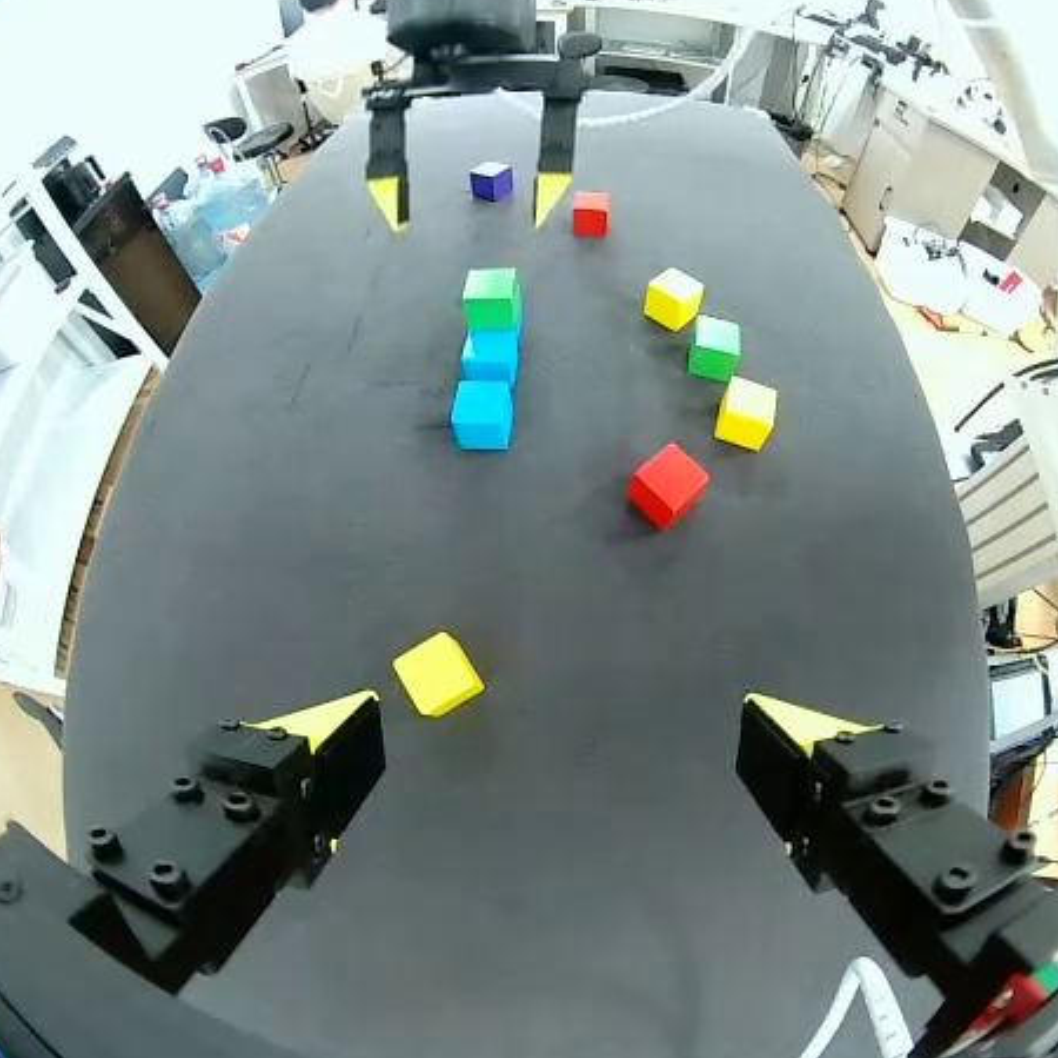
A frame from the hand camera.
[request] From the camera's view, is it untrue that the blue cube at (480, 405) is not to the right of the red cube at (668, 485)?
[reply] No.
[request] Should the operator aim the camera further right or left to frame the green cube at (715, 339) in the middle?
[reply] Right.
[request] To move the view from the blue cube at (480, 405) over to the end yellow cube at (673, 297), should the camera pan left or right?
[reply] Right.
